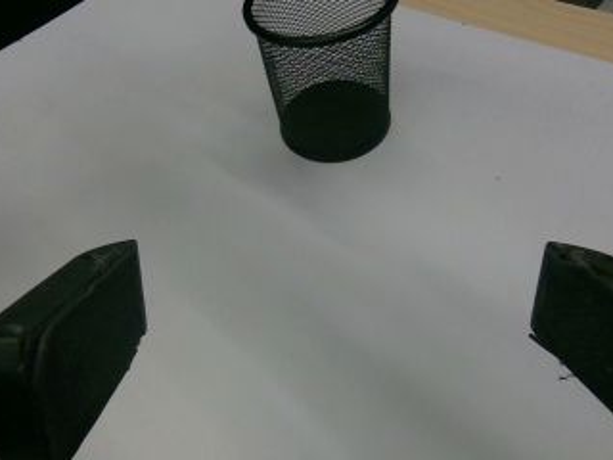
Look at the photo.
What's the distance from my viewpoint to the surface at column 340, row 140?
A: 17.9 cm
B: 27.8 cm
B
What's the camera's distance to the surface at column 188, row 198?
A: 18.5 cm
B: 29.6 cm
B
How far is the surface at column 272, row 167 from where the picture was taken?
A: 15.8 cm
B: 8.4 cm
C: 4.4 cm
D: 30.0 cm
D
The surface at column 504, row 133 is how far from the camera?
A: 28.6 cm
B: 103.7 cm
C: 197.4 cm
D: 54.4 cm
A
